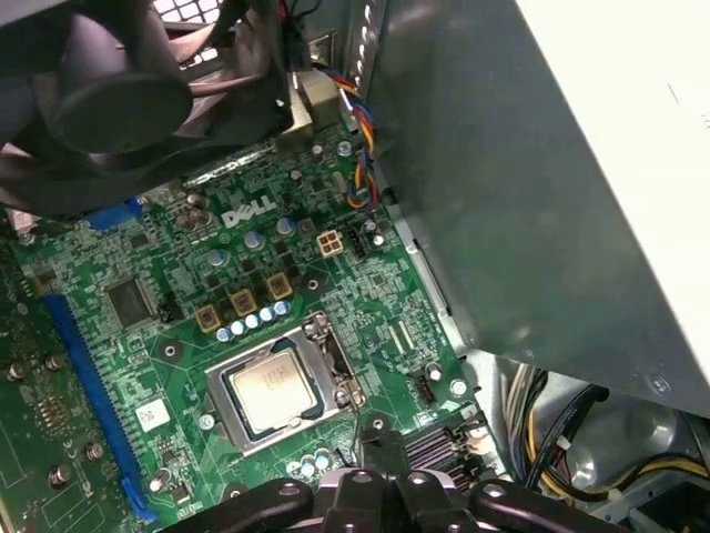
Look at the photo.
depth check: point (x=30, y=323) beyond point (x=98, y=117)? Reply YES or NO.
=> YES.
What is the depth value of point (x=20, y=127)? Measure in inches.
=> About 4.5 inches.
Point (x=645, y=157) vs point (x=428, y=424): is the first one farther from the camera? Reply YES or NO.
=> NO.
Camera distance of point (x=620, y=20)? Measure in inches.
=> About 3.3 inches.
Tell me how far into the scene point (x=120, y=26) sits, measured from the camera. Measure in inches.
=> About 4.0 inches.
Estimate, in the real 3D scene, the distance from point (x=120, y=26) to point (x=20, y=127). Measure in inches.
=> About 1.6 inches.
